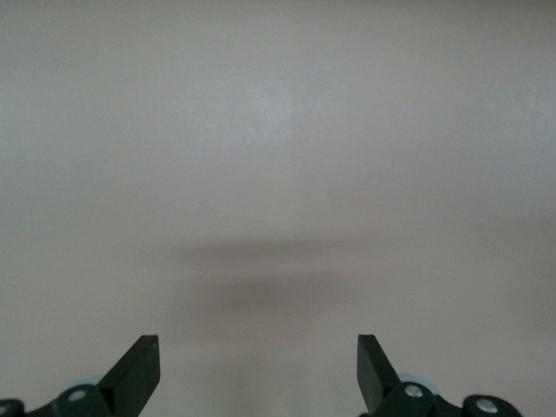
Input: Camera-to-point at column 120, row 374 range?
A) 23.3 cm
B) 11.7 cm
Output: B)
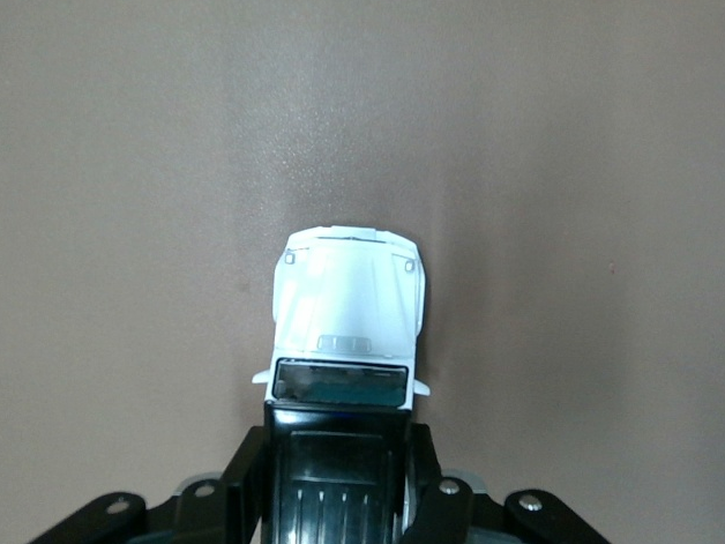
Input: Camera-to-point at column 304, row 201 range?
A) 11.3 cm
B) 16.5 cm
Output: B)
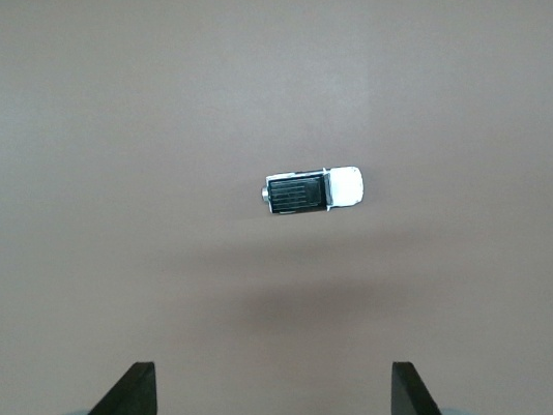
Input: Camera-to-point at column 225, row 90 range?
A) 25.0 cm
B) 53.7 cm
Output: B)
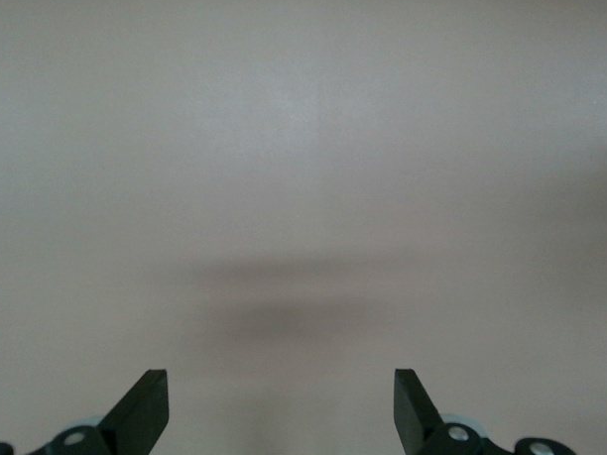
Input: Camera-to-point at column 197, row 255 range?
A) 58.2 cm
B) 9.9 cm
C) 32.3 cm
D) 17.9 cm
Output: A)
